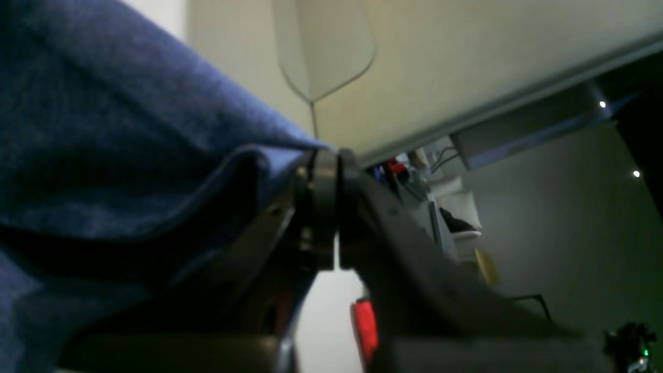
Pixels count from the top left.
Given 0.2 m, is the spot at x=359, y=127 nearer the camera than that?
no
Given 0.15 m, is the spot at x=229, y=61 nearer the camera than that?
no
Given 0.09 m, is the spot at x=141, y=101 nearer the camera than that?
no
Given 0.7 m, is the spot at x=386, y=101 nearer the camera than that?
yes
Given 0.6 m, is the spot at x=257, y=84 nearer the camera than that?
yes
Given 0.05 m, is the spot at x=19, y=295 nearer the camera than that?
no
